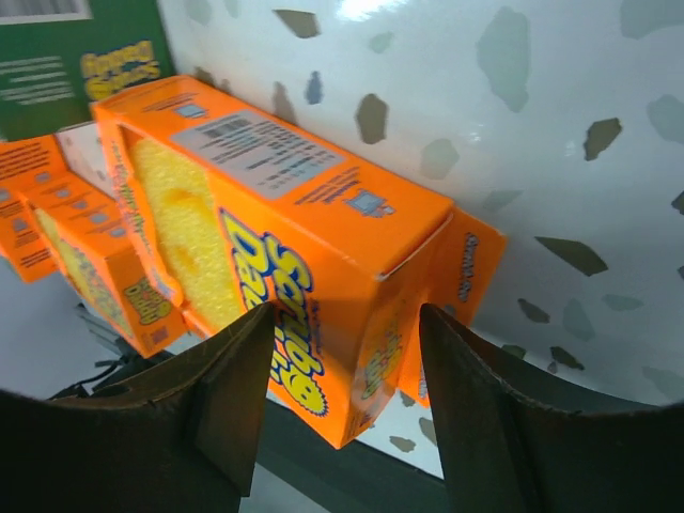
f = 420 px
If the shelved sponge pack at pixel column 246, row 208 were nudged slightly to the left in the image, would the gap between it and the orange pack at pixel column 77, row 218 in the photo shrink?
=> yes
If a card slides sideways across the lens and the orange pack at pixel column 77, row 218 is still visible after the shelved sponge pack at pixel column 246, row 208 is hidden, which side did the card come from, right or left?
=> right
